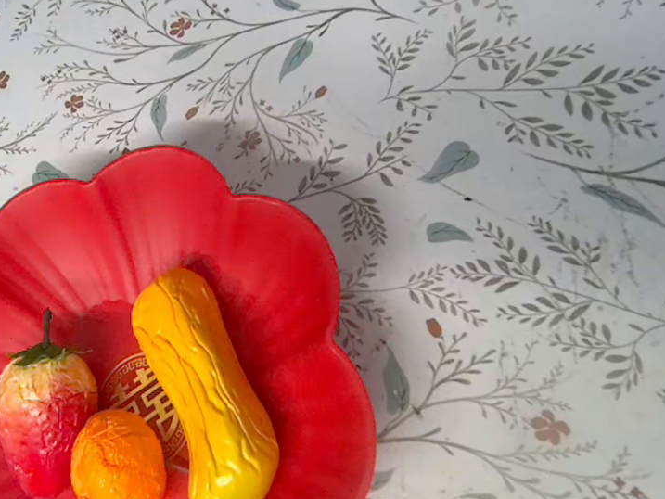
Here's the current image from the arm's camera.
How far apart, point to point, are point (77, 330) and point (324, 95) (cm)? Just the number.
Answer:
20.0
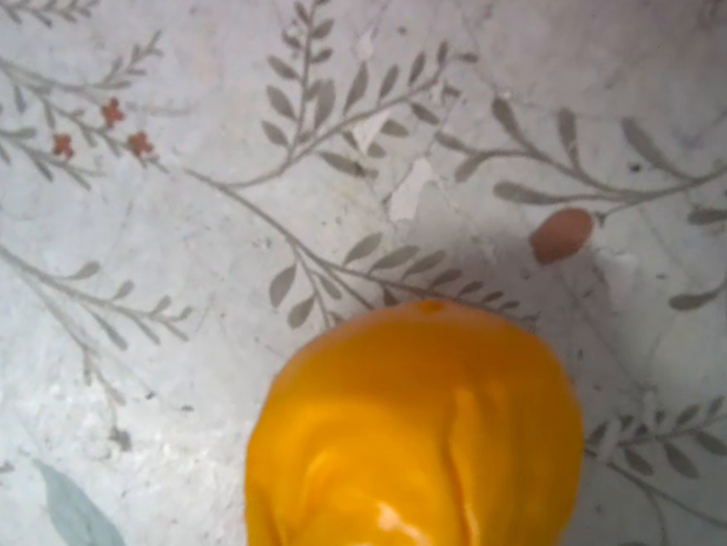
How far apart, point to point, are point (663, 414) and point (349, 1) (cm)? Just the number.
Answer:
8.2
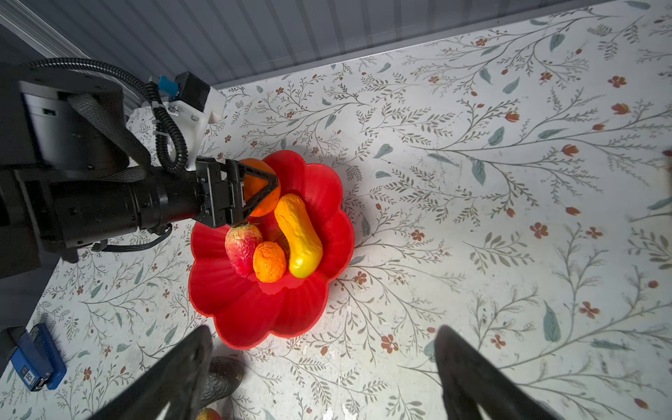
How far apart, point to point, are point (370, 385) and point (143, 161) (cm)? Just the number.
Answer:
31.1
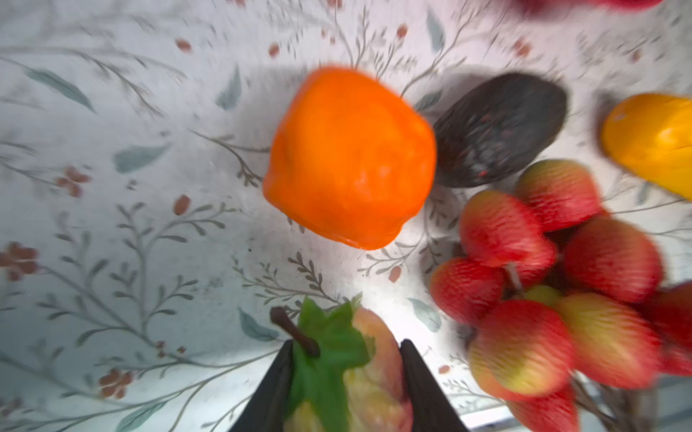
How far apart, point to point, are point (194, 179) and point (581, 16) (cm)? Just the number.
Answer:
29.1
